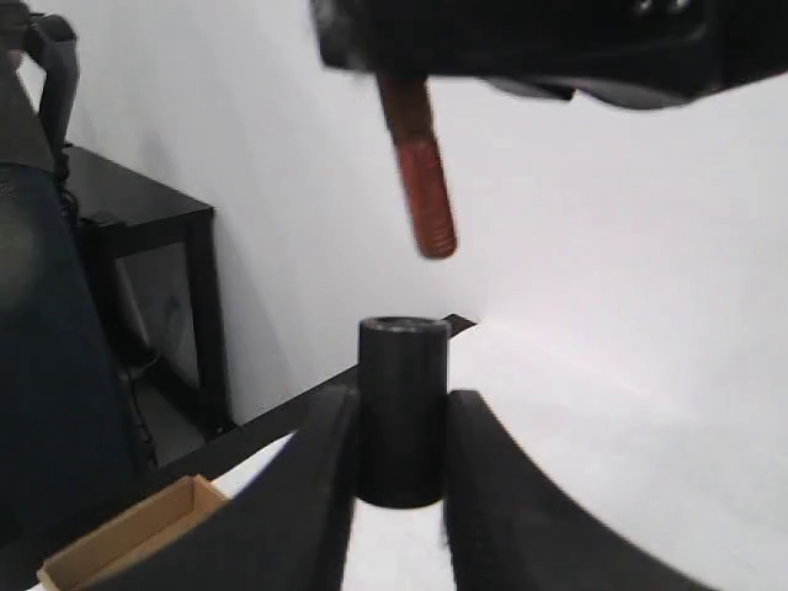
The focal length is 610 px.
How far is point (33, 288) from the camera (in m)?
1.062
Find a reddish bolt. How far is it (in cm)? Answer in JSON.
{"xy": [420, 186], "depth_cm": 11.9}
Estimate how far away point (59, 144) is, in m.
1.221
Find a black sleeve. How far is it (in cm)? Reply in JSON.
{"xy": [404, 408], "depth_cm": 10.8}
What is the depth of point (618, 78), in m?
0.122
